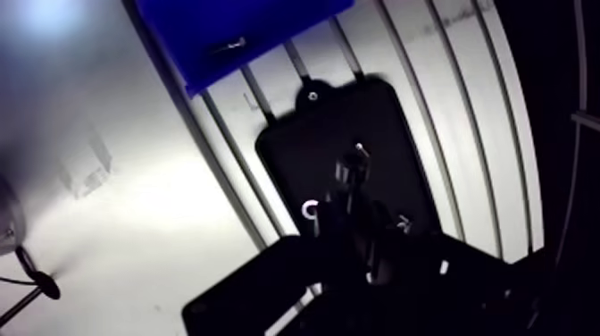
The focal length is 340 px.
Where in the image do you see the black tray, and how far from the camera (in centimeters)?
[379,116], 33.5 centimeters

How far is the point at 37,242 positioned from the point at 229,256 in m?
0.33

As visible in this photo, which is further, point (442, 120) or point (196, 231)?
point (196, 231)

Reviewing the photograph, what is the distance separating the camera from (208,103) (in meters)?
0.35

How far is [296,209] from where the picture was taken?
1.239 feet

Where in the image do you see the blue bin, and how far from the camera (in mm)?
[258, 18], 309 mm

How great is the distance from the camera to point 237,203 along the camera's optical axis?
0.39m

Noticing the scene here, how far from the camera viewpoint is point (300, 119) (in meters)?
0.34

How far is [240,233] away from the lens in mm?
390

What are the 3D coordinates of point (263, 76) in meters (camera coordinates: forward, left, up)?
(0.333, 0.023, 0.095)

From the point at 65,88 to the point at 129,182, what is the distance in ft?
0.46

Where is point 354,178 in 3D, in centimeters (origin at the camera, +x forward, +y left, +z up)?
(16.4, -3.2, -0.3)

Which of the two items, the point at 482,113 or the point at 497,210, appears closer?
the point at 482,113

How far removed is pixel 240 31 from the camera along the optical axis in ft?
1.03

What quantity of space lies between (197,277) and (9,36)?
16.37 inches

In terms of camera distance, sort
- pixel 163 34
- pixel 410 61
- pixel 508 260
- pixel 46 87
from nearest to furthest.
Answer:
pixel 163 34
pixel 410 61
pixel 46 87
pixel 508 260

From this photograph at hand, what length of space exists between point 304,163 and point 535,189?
29.9 cm

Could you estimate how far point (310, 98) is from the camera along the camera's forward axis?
0.33 meters

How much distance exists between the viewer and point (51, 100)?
0.34m
